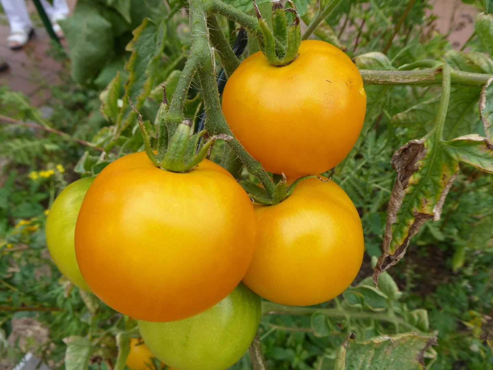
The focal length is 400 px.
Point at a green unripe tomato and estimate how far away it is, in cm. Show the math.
Position in the image: (66, 230)
Endpoints: (65, 276), (68, 185)
Size in pixels = √((68 - 65)² + (276 - 185)²) = 91 px
Actual size ≈ 4.9 cm
Distance = focal length × actual size / size in pixels = 400 × 4.9 / 91 = 21.5 cm
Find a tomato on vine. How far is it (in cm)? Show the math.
Position in the image: (163, 237)
Endpoints: (75, 242), (254, 233)
Size in pixels = √((254 - 75)² + (242 - 233)²) = 179 px
Actual size ≈ 6.3 cm
Distance = focal length × actual size / size in pixels = 400 × 6.3 / 179 = 14.1 cm
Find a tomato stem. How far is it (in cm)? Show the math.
Position in the image: (443, 102)
Endpoints: (439, 140), (447, 63)
Size in pixels = √((447 - 439)² + (140 - 63)²) = 77 px
Actual size ≈ 3.6 cm
Distance = focal length × actual size / size in pixels = 400 × 3.6 / 77 = 18.7 cm
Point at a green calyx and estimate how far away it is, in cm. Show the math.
Position in the image: (178, 144)
Endpoints: (140, 130), (206, 153)
Size in pixels = √((206 - 140)² + (153 - 130)²) = 70 px
Actual size ≈ 2.6 cm
Distance = focal length × actual size / size in pixels = 400 × 2.6 / 70 = 14.9 cm
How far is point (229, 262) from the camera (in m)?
0.15
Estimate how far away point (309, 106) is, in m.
0.16
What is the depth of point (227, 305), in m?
0.20
